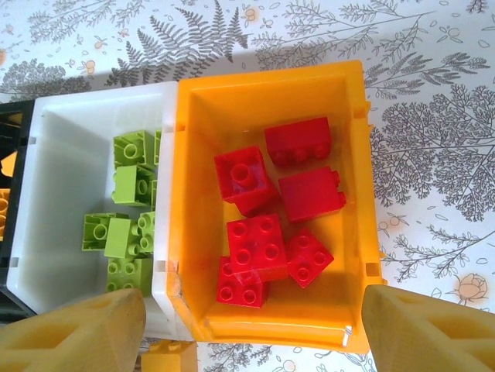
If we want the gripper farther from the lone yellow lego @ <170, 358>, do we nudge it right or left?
right
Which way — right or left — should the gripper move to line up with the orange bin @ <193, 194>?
left
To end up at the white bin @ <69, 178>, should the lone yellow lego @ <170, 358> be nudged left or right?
left
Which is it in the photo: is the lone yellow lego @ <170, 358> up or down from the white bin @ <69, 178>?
down
